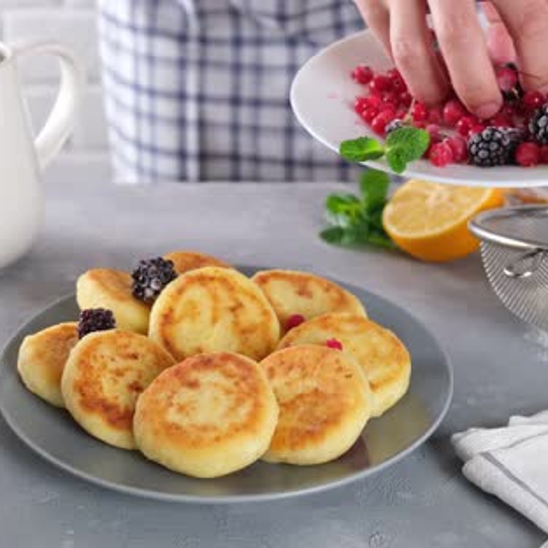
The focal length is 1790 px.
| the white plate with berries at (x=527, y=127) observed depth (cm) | 102 |
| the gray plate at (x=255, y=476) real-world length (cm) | 21 |
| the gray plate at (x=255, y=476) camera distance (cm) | 85 |
